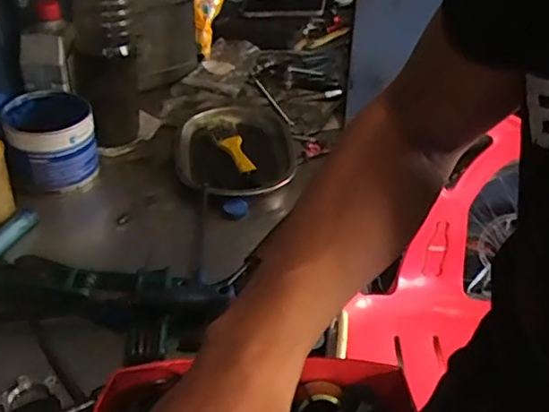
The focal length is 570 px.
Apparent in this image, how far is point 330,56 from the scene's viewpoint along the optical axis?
1060 mm

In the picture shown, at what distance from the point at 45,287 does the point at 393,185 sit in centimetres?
36.1

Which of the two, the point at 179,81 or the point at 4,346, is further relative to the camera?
the point at 179,81

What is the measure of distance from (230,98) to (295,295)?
25.37 inches

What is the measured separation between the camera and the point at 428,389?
1.106 meters

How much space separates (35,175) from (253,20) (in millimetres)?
551

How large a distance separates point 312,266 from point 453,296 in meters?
0.901

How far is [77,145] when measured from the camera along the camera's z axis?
0.677m

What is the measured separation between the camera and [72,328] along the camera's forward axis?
1.764ft

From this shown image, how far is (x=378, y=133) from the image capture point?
38.1 cm

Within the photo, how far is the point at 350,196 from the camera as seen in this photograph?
0.358m

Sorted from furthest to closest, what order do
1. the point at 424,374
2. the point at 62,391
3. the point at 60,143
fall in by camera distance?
the point at 424,374
the point at 60,143
the point at 62,391

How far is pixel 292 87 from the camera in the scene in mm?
943

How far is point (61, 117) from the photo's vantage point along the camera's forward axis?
73.7 centimetres

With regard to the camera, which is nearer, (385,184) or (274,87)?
(385,184)

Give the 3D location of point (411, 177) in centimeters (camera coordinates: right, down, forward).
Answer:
(9.4, -1.9, 39.3)

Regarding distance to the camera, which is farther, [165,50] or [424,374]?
[424,374]

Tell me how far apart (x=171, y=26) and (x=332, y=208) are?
658 mm

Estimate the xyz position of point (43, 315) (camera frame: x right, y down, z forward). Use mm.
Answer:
(-218, 104, 536)

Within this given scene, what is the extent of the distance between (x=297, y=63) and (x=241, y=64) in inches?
4.04

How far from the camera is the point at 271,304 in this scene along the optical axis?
30.7 centimetres

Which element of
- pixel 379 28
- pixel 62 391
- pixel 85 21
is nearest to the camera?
pixel 62 391

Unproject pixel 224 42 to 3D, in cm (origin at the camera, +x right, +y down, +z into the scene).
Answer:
(-8.9, -29.2, 101.6)
